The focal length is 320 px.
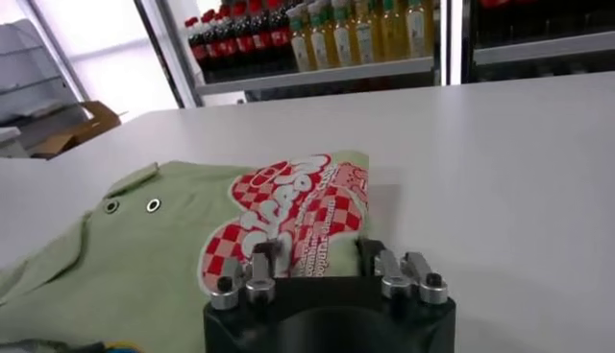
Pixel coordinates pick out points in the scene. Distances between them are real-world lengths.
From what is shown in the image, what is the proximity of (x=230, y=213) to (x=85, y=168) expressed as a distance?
40.2 cm

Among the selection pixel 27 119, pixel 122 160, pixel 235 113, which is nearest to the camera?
pixel 122 160

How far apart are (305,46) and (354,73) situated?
184 millimetres

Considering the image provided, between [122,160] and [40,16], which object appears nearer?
[122,160]

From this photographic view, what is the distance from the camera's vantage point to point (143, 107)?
2.475m

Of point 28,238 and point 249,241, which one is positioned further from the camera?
point 28,238

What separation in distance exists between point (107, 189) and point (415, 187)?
412 millimetres

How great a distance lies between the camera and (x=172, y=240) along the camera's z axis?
27.3 cm

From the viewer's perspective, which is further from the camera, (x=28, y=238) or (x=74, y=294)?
(x=28, y=238)

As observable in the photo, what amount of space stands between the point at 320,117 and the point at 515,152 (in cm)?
26.5

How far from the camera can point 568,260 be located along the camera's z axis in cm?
19.0

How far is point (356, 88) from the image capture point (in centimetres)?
113.1

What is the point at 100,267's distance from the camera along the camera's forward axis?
269mm

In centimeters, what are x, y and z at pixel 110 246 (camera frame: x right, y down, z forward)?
(-18.5, 6.0, 29.0)

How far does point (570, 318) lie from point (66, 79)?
3.396 meters

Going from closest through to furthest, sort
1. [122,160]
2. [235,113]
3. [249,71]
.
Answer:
[122,160] < [235,113] < [249,71]

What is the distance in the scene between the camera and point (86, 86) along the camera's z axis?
260.8 cm

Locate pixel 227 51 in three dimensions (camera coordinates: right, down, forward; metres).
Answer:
(-0.299, -0.461, 1.134)

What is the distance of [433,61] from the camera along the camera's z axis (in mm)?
840

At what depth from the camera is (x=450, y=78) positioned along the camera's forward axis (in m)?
0.783

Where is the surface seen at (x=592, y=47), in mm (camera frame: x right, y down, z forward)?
(652, -308, 733)

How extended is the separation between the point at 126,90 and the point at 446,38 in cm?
247.3

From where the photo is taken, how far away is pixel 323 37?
979 mm
